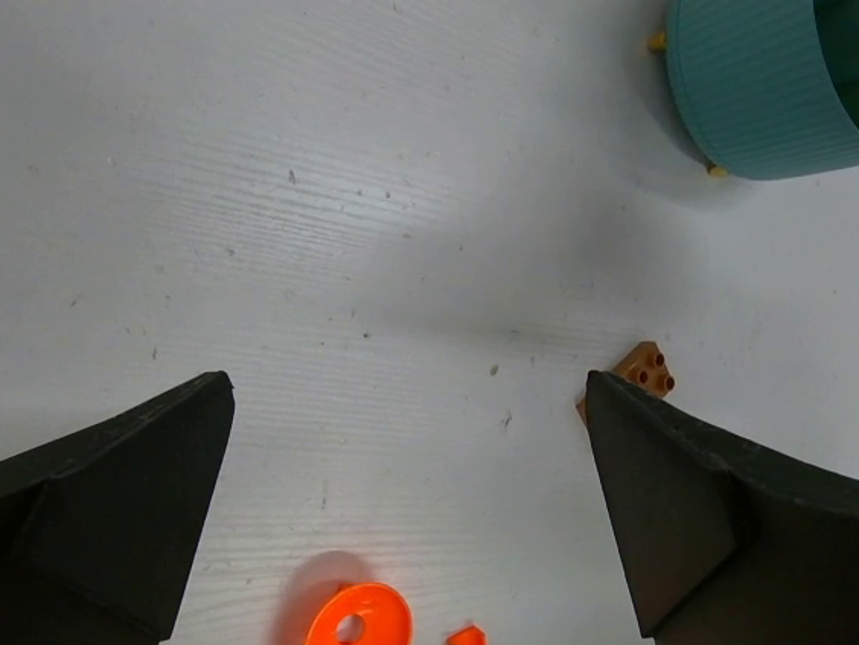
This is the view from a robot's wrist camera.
To be level with the brown lego, the gripper must still advance 10.5 cm.
Taken left-right from the claw, the brown lego is located 12.5 cm right.
